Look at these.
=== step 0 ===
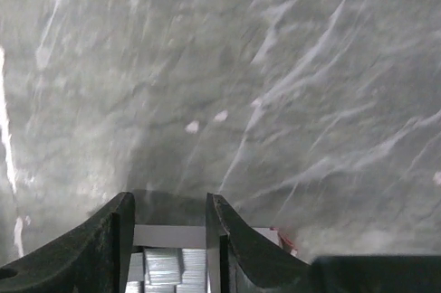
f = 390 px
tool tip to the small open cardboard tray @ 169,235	0.5 in
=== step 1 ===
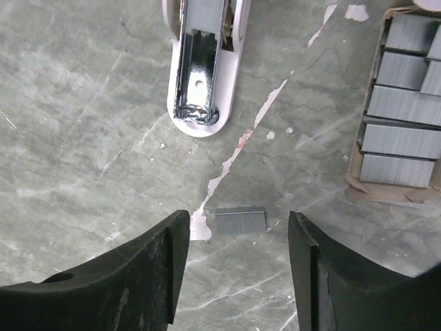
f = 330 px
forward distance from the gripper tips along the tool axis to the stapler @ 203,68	1.3 in
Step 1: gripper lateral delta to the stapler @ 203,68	left by 0.5 in
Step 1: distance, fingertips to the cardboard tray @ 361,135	2.6 in
